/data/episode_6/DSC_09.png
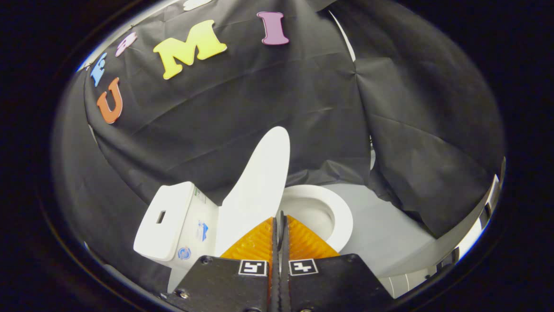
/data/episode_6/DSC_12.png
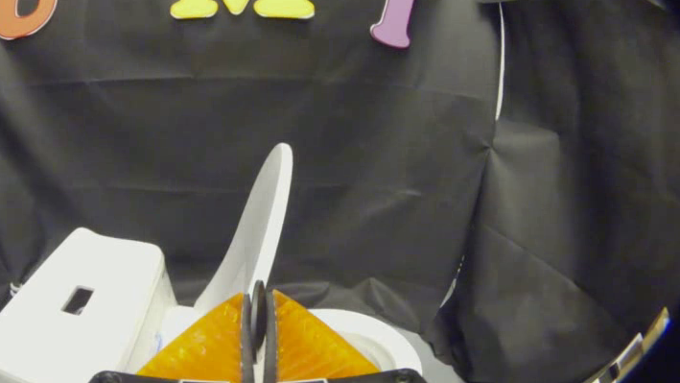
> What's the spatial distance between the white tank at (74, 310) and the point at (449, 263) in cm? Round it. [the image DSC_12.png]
118 cm
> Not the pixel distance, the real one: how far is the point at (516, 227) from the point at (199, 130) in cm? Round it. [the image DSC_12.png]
102 cm
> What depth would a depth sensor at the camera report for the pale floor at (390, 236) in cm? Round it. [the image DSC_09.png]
56 cm
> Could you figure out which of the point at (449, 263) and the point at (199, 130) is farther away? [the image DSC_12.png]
the point at (449, 263)
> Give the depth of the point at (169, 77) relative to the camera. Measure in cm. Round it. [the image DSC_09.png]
58 cm
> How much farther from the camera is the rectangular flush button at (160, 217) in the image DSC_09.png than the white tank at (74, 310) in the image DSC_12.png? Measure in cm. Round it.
9 cm
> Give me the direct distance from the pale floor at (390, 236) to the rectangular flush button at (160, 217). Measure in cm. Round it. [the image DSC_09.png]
110 cm
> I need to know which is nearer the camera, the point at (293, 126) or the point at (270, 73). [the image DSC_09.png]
the point at (270, 73)
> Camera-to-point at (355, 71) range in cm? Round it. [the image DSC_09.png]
64 cm
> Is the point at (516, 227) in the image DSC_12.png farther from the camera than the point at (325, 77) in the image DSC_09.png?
yes
